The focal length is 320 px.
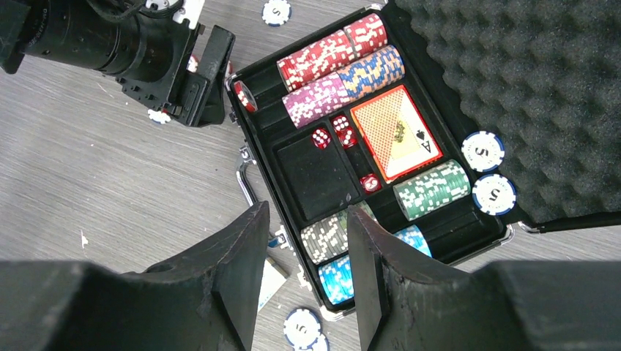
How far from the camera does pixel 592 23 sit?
0.650 feet

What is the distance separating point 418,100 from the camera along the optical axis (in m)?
0.35

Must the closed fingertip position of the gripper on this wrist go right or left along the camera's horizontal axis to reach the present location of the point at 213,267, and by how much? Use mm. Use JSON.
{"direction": "left", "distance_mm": 20}

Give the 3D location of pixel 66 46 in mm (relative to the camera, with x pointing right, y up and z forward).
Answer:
(-166, 88, 212)

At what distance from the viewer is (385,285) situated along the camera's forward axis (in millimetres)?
70

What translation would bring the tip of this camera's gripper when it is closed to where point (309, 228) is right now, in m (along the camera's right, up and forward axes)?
(0.000, -0.037, 0.180)

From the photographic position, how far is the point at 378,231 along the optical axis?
0.11 m

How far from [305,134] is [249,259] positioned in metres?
0.28

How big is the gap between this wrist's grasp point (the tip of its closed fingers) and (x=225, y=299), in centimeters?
7.7

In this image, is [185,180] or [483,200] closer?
[483,200]

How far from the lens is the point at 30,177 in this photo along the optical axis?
0.43 m

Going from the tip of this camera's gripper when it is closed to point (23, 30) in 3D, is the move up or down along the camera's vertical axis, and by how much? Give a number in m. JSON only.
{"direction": "up", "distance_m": 0.102}

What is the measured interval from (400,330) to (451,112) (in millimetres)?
308

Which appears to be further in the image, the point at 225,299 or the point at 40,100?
the point at 40,100

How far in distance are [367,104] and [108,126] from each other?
1.143ft

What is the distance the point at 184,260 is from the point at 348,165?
0.942 ft

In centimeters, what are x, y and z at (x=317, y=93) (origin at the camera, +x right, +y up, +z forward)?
(0.6, 9.0, 34.2)

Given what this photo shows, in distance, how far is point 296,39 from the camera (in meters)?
0.41

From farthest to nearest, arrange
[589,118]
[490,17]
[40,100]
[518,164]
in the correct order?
[40,100] > [518,164] > [490,17] > [589,118]

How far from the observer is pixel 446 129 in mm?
323

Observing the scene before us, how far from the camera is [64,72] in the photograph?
45.3 centimetres

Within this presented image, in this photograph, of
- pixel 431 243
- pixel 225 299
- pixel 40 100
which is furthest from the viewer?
pixel 40 100

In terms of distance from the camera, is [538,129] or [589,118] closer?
[589,118]

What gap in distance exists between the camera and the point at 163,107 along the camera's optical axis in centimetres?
30.3

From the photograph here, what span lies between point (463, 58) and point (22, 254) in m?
0.58

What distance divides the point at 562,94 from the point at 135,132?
46.2 centimetres

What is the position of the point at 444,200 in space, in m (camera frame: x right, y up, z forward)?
(0.132, -0.024, 0.313)
